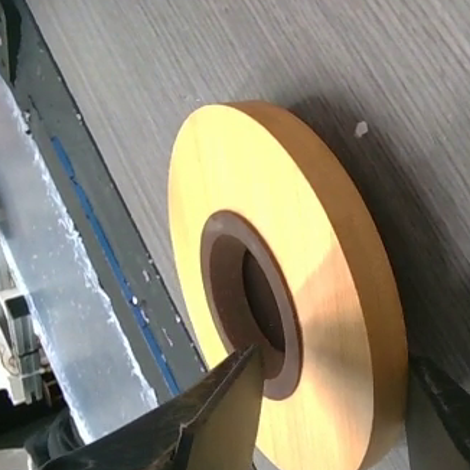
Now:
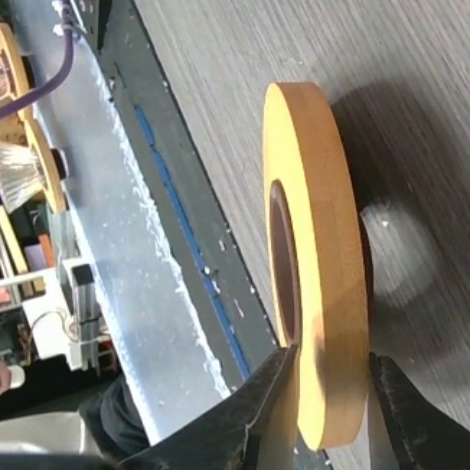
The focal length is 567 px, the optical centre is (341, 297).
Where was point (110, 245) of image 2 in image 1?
[42, 277]
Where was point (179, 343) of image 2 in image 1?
[116, 374]
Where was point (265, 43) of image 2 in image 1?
[166, 80]
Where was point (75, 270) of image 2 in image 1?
[9, 302]
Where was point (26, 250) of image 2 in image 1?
out of view
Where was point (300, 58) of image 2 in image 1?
[198, 95]
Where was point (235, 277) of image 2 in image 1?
[161, 307]
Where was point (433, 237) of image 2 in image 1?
hidden
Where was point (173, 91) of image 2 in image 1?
[87, 124]
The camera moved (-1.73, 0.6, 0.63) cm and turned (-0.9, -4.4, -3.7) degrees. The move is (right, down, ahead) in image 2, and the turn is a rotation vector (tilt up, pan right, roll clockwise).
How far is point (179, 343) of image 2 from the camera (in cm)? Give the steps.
Same point in image 1: (116, 374)
Lens distortion: small
Without the rotation = (116, 374) rotated by (0.9, 4.4, 3.7) degrees = (161, 350)
Shift in x = 161 - 179 = -18 px
Pixels from centre = 161 - 341 = -180 px
Depth = (focal length · move right - pixels from centre · move ahead) / shift = (567 · (-1.73) - (-180) · 0.63) / (-18) = (-980.91 - (-113.4)) / (-18) = -867.51 / (-18) = 48.2 cm
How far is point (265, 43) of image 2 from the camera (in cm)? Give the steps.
Same point in image 1: (166, 80)
Lens distortion: small
Without the rotation = (166, 80) rotated by (0.9, 4.4, 3.7) degrees = (226, 65)
Shift in x = 226 - 265 = -39 px
Pixels from centre = 226 - 341 = -115 px
Depth = (focal length · move right - pixels from centre · move ahead) / shift = (567 · (-1.73) - (-115) · 0.63) / (-39) = (-980.91 - (-72.45)) / (-39) = -908.46 / (-39) = 23.3 cm
